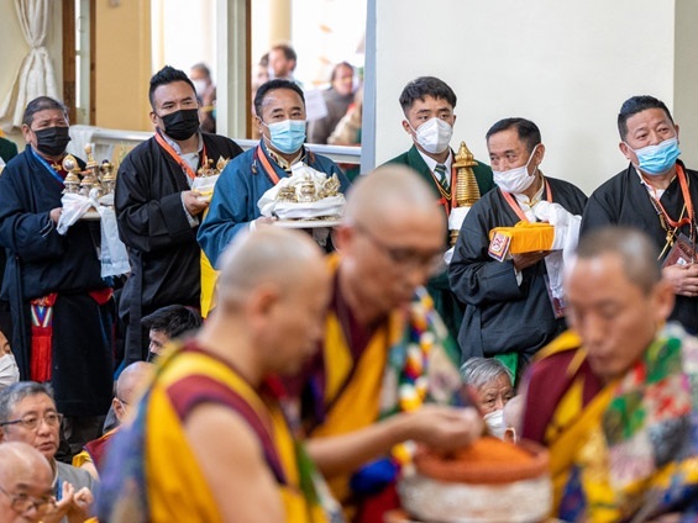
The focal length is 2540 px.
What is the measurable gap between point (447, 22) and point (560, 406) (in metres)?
8.19

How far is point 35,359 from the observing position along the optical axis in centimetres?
1429

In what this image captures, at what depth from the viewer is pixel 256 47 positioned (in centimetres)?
2703

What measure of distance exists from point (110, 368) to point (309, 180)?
10.1ft

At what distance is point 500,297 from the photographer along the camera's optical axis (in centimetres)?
1157

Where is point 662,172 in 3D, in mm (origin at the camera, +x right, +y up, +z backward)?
(1387, 396, -11228)

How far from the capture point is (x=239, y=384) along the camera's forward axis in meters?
5.03

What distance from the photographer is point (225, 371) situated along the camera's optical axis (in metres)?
5.03

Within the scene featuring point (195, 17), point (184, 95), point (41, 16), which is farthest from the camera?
point (195, 17)

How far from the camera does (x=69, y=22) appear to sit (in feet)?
67.8

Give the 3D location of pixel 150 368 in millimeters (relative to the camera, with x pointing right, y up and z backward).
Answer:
(-878, -472, -11224)

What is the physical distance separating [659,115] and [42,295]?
440 centimetres

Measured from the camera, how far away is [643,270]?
5.76 m

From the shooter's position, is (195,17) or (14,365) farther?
(195,17)

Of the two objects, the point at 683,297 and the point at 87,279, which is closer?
the point at 683,297

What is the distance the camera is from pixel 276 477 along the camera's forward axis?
5.05 meters

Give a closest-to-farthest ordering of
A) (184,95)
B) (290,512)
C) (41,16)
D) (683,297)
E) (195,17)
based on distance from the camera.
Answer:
(290,512) < (683,297) < (184,95) < (41,16) < (195,17)

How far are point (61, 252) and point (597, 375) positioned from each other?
326 inches

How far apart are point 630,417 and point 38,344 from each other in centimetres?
878

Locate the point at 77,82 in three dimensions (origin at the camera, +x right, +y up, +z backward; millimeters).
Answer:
(-2231, 1475, -20878)

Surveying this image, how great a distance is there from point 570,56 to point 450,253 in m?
1.70

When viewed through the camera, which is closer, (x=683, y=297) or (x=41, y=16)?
(x=683, y=297)

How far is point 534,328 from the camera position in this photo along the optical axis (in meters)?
11.6
